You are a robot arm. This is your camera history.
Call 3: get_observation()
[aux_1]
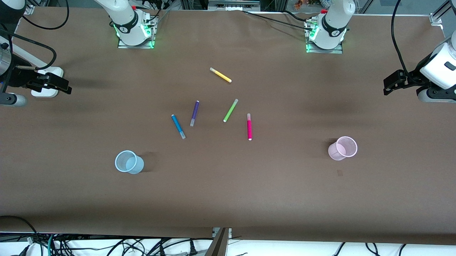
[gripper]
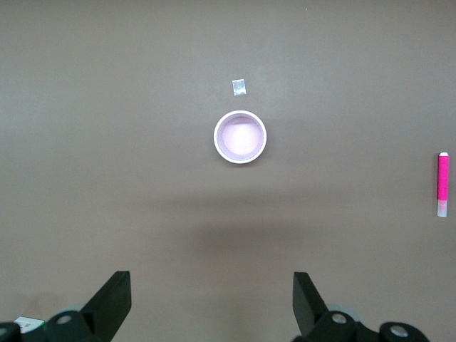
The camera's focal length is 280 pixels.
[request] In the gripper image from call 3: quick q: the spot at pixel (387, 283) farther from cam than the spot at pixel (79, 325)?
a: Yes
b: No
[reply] a
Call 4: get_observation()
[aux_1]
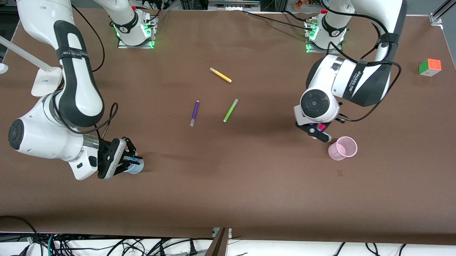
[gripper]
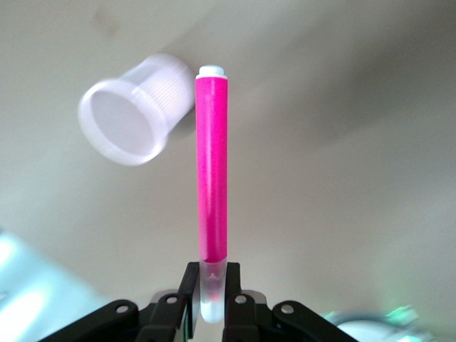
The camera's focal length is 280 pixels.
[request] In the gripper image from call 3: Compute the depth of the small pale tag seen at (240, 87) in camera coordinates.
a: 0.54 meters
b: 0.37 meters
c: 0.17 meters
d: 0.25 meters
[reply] a
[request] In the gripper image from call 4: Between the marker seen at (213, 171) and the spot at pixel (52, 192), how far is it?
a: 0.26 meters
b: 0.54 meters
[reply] b
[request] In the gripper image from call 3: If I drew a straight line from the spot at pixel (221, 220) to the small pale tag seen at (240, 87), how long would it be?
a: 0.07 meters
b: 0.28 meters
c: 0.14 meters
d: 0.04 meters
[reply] b
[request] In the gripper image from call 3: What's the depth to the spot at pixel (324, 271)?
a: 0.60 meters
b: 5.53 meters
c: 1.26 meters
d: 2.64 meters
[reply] a
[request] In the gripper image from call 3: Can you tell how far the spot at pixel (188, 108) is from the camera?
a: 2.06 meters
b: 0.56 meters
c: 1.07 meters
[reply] b
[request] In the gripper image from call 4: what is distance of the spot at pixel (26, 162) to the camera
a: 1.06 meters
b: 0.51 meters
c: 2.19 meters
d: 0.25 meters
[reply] b
